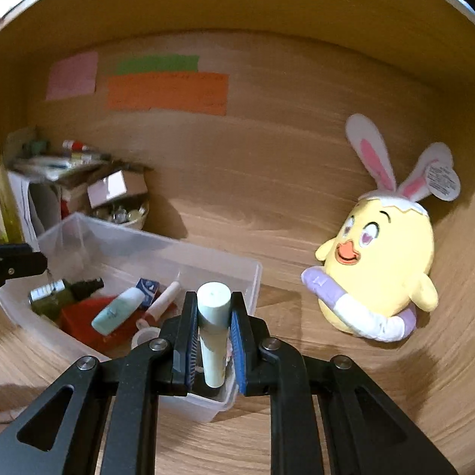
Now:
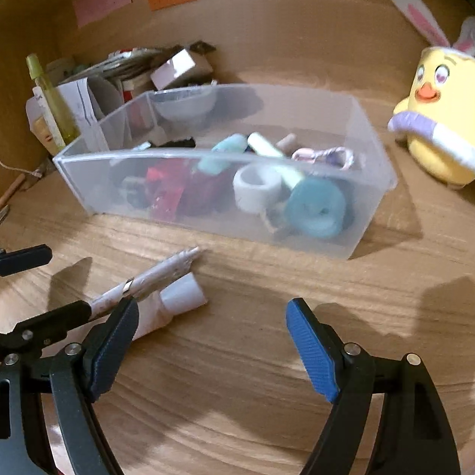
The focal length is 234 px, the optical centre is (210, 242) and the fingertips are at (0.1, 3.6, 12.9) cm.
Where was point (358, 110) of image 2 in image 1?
[258, 278]
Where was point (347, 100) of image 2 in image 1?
[251, 265]
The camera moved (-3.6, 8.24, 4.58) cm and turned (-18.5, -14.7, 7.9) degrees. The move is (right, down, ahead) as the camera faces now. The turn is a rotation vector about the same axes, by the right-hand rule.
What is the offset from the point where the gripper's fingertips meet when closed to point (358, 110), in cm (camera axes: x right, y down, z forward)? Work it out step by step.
Match in image 1: (258, 278)
Lens distortion: too large to triangulate
Depth by eye ≈ 14.9 cm
Right of the camera ≈ 12.9 cm
Down from the camera ≈ -11.6 cm
From the fingertips = (right, down, depth) − fingertips = (12.9, -11.6, 14.9) − (0.1, 3.6, 12.9) = (12.8, -15.2, 2.0) cm
Would the fingertips close on that exact spot? no
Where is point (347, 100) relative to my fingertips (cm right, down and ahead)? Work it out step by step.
Match in image 1: (251, 265)
Lens distortion: too large to triangulate
Depth by eye ≈ 17.6 cm
Right of the camera ≈ 13.9 cm
Down from the camera ≈ -14.5 cm
From the fingertips = (right, down, depth) − fingertips = (13.9, -14.5, 17.6) − (0.1, 3.6, 12.9) = (13.8, -18.1, 4.7) cm
Would the fingertips close on that exact spot? no
